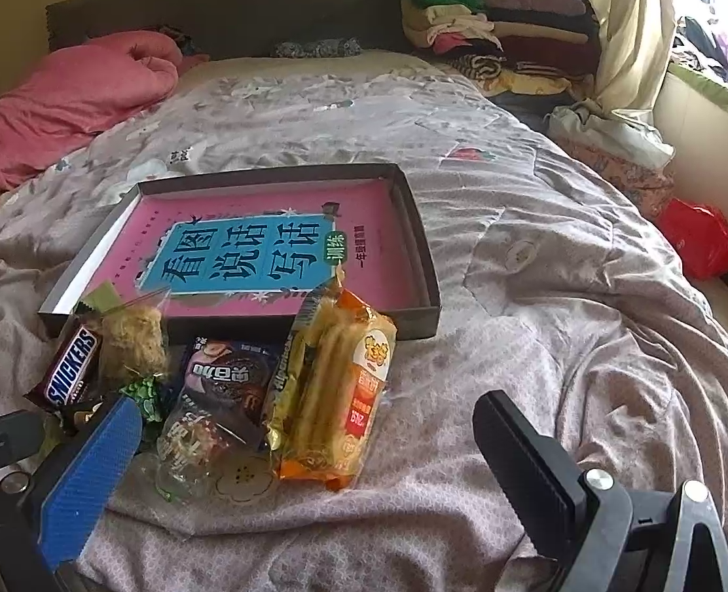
the pink book seen at 249,253 distance to camera: 33.9 cm
the spot at pixel 176,334 range from camera: 24.5 cm
straight-line distance the spot at pixel 120,150 to the spot at pixel 618,174: 147.3 cm
depth reading for the dark Oreo-style packet seen at 230,378: 22.4 cm
estimated 3D distance, the pink duvet seen at 20,129 to the pink book seen at 249,253: 67.3 cm
deeper object, the shallow dark tray seen at 429,273 vs the spot at pixel 120,150: The spot at pixel 120,150
farther item, the spot at pixel 654,240 vs the pink duvet seen at 20,129: The pink duvet seen at 20,129
camera-to-spot at pixel 342,14 distance: 168.1 cm
